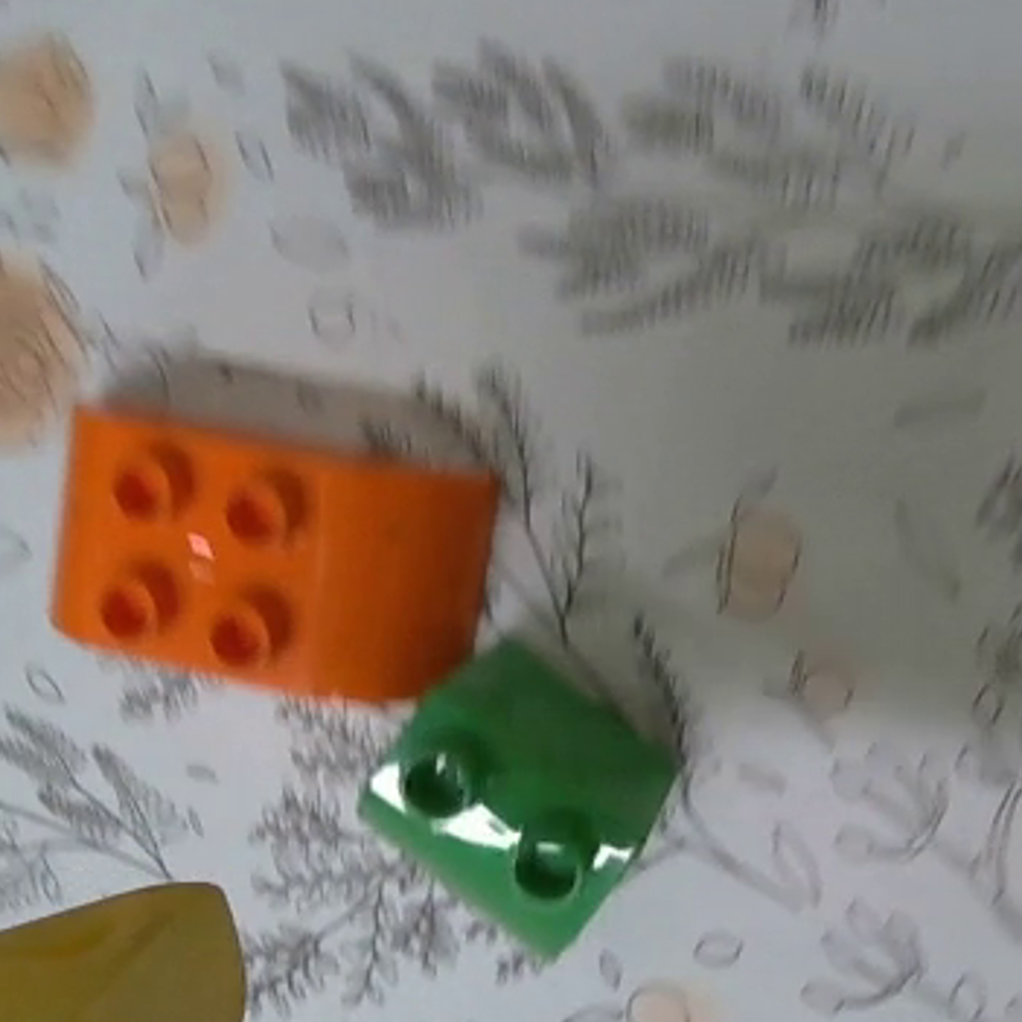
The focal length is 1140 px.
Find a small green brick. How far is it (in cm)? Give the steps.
Position in the image: (513, 796)
Edges: (413, 711), (627, 867)
Apparent span = √((627 − 413)² + (867 − 711)²) = 265 px
Actual span ≈ 3.1 cm
Distance from the camera = focal length × actual span ÷ apparent span = 1140 × 3.1 ÷ 265 = 13.3 cm
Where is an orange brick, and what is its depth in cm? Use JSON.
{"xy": [269, 554], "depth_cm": 14.7}
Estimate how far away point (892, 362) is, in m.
0.149
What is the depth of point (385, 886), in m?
0.169
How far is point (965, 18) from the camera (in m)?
0.143
